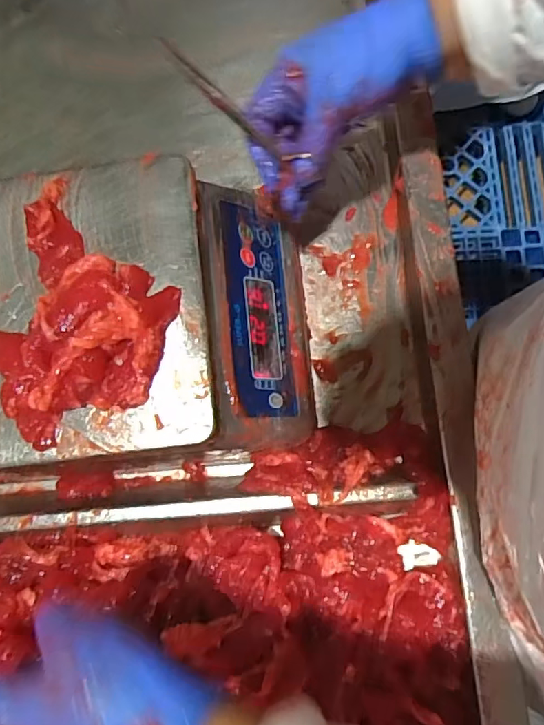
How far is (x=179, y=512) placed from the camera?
1.341 ft

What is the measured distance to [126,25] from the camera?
1.929 ft

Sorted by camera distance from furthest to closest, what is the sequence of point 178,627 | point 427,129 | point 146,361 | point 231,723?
1. point 427,129
2. point 178,627
3. point 146,361
4. point 231,723

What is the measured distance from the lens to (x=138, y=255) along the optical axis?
1.287 ft

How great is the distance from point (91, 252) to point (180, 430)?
15.2cm

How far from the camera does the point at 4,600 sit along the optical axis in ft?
1.246

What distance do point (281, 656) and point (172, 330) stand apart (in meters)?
0.261

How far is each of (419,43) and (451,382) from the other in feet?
0.826

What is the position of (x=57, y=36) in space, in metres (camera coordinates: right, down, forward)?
(-0.242, -0.367, 0.602)

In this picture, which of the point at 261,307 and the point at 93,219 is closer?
the point at 93,219

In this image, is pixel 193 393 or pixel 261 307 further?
pixel 261 307

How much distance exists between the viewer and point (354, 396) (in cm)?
47.9

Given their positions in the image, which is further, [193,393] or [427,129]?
[427,129]

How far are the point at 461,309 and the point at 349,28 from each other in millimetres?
231

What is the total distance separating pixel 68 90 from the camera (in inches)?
23.30

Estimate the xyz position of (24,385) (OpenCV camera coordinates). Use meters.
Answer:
(-0.168, 0.016, 0.352)

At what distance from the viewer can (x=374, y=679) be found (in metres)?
0.386

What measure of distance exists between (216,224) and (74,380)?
0.175 m

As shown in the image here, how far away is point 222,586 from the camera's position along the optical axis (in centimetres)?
40.3

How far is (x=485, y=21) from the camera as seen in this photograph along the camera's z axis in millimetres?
338

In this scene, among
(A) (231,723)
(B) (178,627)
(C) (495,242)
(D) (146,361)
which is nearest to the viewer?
(A) (231,723)

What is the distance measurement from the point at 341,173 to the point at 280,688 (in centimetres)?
46.2

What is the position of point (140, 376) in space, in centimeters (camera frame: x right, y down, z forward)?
(-9.1, 1.0, 35.8)
